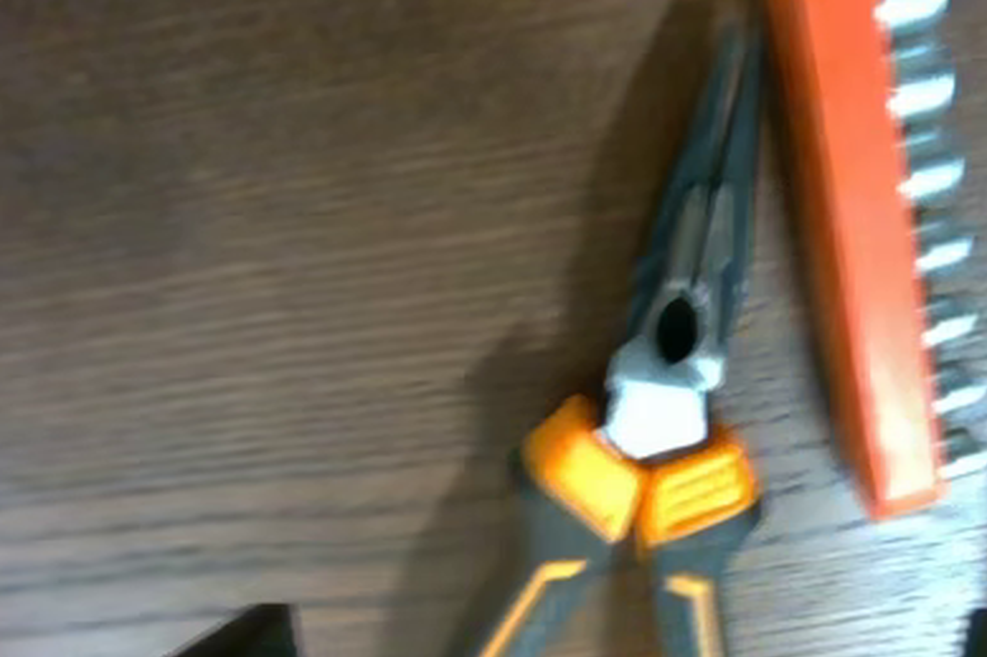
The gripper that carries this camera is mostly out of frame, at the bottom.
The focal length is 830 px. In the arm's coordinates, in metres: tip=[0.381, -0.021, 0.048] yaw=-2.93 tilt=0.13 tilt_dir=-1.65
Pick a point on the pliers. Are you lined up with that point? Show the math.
Pliers: at (635, 465)
Where the gripper would land: (610, 492)
Error right in the image ≈ 0.004 m
Error up in the image ≈ 0.003 m
Image right, in the arm's axes = (cos(yaw), sin(yaw)) = (cos(-2.93), sin(-2.93)) = (-0.978, -0.210)
Image up, in the arm's axes = (-sin(yaw), cos(yaw)) = (0.210, -0.978)
Move = error right × image right + error up × image up = 0.004 × (-0.978, -0.210) + 0.003 × (0.210, -0.978) = (-0.003, -0.004) m
Goal = tip + move = (0.381, -0.021) + (-0.003, -0.004) = (0.378, -0.025) m
Length of the move = √((-0.003)² + (-0.004)²) = 0.005 m
Lined up (within 0.02 m)? 0.005 < 0.02, so yes
